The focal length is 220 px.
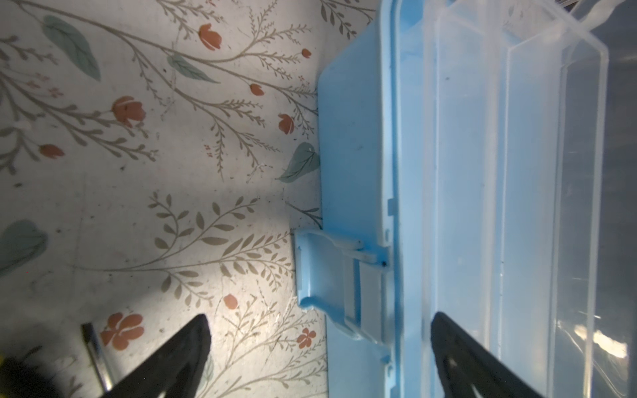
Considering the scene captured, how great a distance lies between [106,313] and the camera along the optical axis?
99 millimetres

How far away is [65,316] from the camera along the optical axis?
0.304 feet

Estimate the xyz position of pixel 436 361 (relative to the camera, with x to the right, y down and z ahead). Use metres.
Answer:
(0.047, 0.061, 0.090)

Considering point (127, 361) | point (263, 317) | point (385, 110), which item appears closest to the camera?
point (385, 110)

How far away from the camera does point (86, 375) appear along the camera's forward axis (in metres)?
0.097

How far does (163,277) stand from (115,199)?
4.0 centimetres

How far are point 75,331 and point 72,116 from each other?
3.30 inches

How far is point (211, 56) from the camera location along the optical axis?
118 millimetres

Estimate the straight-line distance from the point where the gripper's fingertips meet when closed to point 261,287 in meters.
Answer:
0.056

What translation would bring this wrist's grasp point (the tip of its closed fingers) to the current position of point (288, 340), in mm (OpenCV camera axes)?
(-20, 38, 56)

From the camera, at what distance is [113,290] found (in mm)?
101

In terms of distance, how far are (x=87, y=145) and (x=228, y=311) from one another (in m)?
0.099

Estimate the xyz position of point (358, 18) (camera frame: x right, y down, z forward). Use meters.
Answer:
(0.030, -0.129, 0.170)

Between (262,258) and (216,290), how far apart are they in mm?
29

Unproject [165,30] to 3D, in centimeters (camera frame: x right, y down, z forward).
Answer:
(-7.3, -7.5, 10.7)

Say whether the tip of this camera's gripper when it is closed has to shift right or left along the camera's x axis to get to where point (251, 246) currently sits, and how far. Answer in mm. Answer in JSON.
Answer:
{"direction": "left", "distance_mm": 40}

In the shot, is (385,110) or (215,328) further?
(215,328)

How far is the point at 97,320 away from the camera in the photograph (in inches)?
3.86

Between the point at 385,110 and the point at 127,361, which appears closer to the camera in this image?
the point at 385,110

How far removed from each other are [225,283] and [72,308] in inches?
2.37

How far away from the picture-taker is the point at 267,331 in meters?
0.142

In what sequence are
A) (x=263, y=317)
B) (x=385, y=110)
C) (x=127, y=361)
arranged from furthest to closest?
(x=263, y=317), (x=127, y=361), (x=385, y=110)

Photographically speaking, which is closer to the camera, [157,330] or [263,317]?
[157,330]

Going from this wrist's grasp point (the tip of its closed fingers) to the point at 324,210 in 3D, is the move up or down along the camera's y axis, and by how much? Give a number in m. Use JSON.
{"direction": "up", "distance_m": 0.044}

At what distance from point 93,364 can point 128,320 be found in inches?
0.76

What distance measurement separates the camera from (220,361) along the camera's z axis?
0.127 metres

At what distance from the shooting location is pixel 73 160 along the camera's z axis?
92 millimetres
